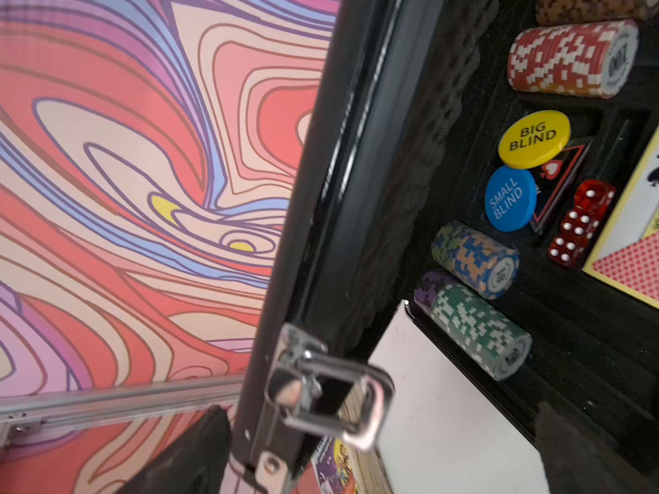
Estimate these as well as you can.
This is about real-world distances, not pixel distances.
Question: Next, the distance between pixel (172, 370) and pixel (571, 326).
Answer: Approximately 57 cm.

Question: Next, the distance between pixel (105, 390) and pixel (148, 397).
Answer: Approximately 6 cm.

Question: Next, the distance between pixel (459, 175) and pixel (42, 54).
Answer: Approximately 39 cm.

Question: Work out how far pixel (42, 54) is from the camera's viewpoint.
Answer: Approximately 33 cm.

Question: Which one's further back, pixel (105, 390) or pixel (571, 326)?
Answer: Pixel (105, 390).

